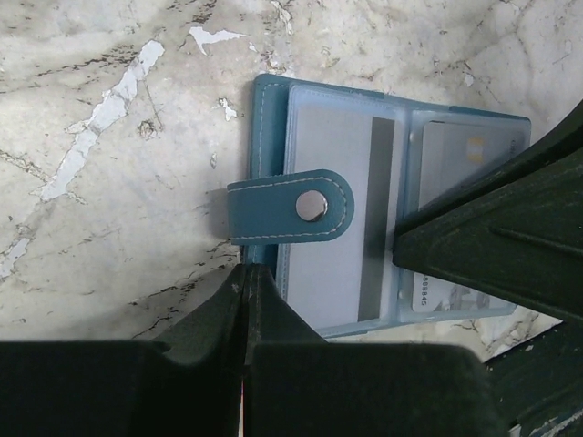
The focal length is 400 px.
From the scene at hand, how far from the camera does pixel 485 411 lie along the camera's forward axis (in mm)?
31

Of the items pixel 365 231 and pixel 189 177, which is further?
pixel 365 231

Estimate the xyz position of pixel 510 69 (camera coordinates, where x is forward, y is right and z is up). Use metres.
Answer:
(0.212, 0.114, 0.078)

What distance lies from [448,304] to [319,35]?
13.6cm

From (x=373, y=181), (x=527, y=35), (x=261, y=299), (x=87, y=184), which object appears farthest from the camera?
(x=527, y=35)

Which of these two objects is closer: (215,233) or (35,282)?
(35,282)

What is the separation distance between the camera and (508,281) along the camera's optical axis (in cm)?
15.0

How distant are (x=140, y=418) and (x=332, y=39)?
0.16 m

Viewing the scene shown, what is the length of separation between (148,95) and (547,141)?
0.15 m

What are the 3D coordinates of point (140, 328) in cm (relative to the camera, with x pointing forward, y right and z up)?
(13.6, -5.3, -3.9)

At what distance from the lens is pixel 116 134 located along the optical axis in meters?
0.13

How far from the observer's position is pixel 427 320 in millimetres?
191

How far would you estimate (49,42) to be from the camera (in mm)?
116

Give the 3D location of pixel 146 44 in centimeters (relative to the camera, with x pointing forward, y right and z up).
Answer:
(12.9, -4.9, 5.8)

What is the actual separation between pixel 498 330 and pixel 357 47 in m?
0.17

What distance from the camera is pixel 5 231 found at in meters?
0.11

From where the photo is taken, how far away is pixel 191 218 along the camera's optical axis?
0.14 metres

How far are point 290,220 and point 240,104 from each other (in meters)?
0.05

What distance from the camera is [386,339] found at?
188 millimetres

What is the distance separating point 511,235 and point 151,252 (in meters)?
0.13

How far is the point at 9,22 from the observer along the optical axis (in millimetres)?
111

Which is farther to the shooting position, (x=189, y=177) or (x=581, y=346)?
(x=581, y=346)

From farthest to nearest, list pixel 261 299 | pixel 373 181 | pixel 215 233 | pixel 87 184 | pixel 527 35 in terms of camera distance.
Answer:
1. pixel 527 35
2. pixel 373 181
3. pixel 215 233
4. pixel 87 184
5. pixel 261 299
